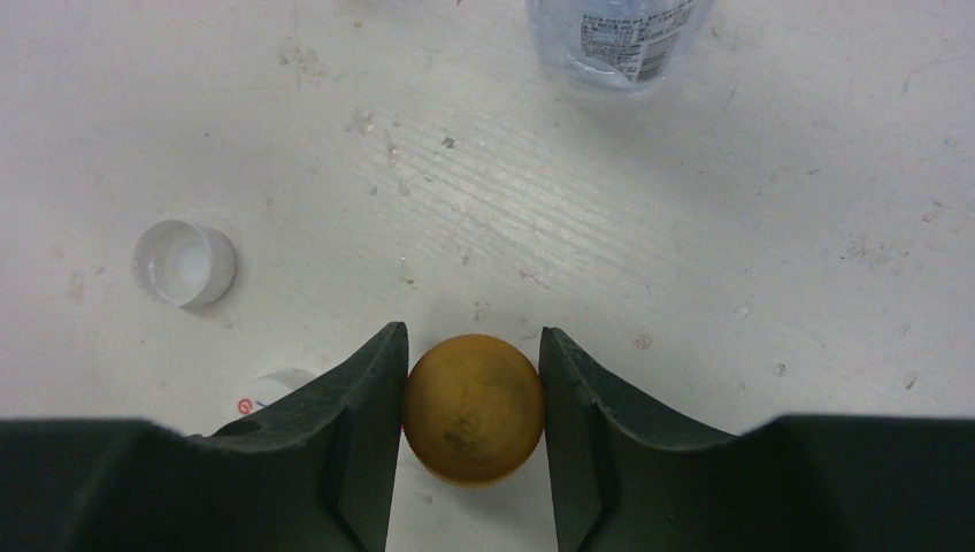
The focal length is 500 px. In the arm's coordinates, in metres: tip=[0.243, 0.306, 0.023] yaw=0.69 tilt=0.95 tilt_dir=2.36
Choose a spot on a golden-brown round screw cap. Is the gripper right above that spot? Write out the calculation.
Golden-brown round screw cap: pixel (471, 401)
Where the gripper would land: (473, 336)
Offset right in the image ≈ 0.003 m
Offset up in the image ≈ -0.015 m
Image right, in the arm's axes = (cos(yaw), sin(yaw)) = (cos(0.69), sin(0.69)) = (0.771, 0.637)
Image up, in the arm's axes = (-sin(yaw), cos(yaw)) = (-0.637, 0.771)
Move = offset right × image right + offset up × image up = 0.003 × (0.771, 0.637) + (-0.015) × (-0.637, 0.771) = (0.012, -0.010) m
Goal = tip + move = (0.243, 0.306) + (0.012, -0.010) = (0.255, 0.296) m
Distance to move = √(0.012² + (-0.010)²) = 0.016 m
Lined up (within 0.02 m)? 0.016 < 0.02, so yes
